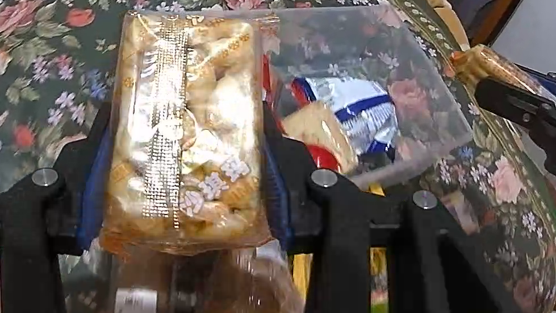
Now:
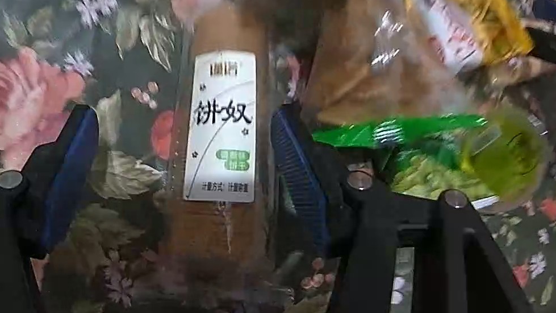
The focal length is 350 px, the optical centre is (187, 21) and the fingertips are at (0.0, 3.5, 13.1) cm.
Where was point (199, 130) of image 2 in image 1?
out of view
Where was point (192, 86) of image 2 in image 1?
[114, 308]
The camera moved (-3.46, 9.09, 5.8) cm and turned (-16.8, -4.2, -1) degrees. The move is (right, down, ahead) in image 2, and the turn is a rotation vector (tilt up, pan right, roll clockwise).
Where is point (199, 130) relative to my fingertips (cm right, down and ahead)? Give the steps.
Same point in image 1: out of view, so can't triangulate
Depth by eye ≈ 12.4 cm
Right of the camera ≈ 0.5 cm
Down from the camera ≈ 4.0 cm
From the fingertips = (right, down, depth) − fingertips = (0.5, 4.0, 12.4) − (0.0, 3.5, 13.1) = (0.5, 0.5, -0.7) cm
Would the fingertips close on that exact spot? yes
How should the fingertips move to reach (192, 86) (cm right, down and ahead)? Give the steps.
Same point in image 1: (114, 308)
Lens distortion: too large to triangulate
Depth by eye ≈ 13.8 cm
Right of the camera = (x − centre x) × depth ÷ focal length = (192 − 187) × 13.8 ÷ 350 = 0.2 cm
Down from the camera = (y − centre y) × depth ÷ focal length = (86 − 21) × 13.8 ÷ 350 = 2.6 cm
From the fingertips = (right, down, depth) − fingertips = (0.2, 2.6, 13.8) − (0.0, 3.5, 13.1) = (0.2, -0.9, 0.7) cm
Would the fingertips close on that exact spot? maybe
